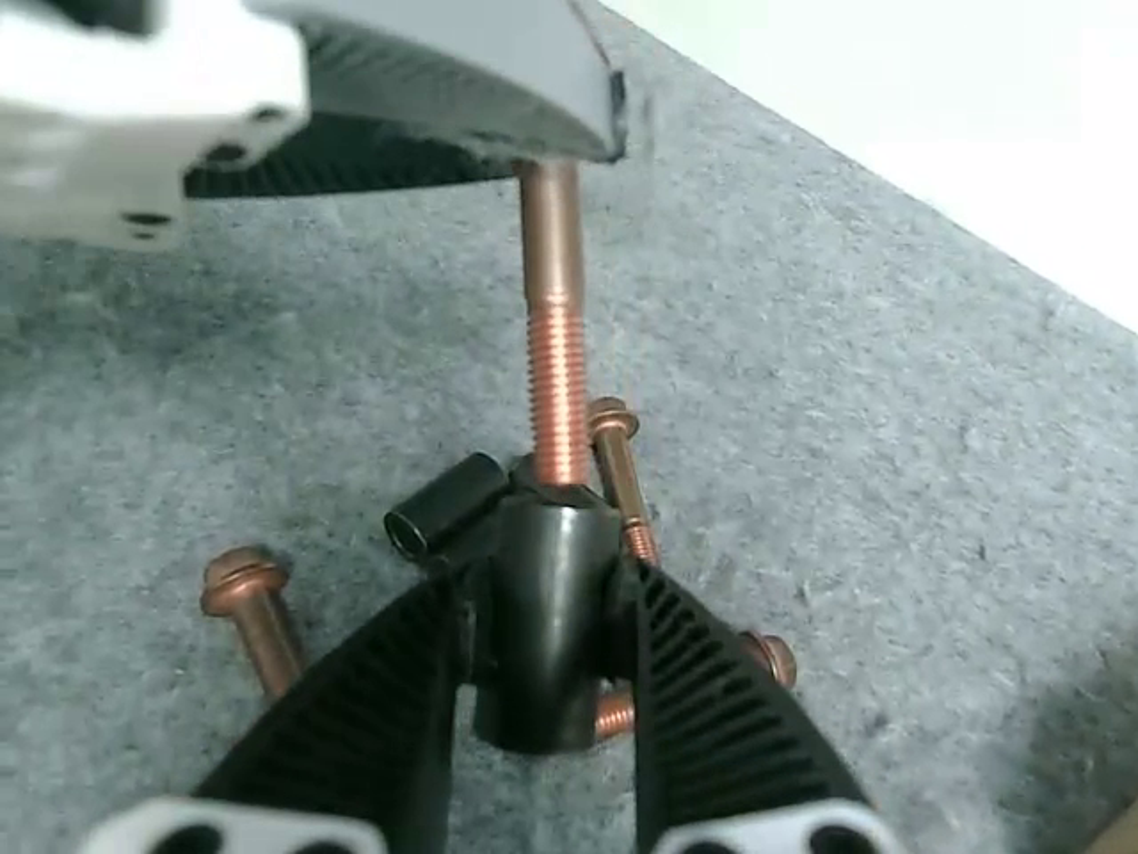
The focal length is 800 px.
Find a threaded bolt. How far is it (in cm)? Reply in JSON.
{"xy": [553, 340], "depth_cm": 12.1}
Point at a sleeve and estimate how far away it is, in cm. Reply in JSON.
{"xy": [530, 664], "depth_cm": 11.7}
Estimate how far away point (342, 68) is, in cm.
8.3
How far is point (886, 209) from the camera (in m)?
0.430
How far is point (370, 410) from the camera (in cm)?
25.3
